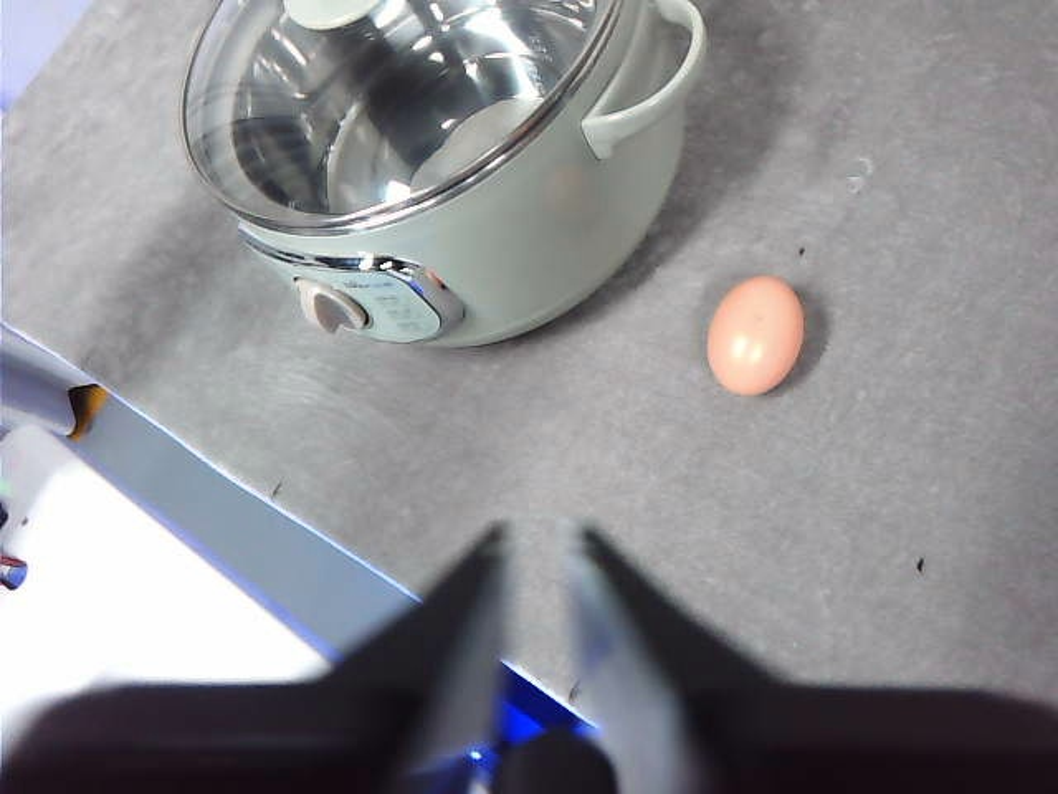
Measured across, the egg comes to 0.04 m.
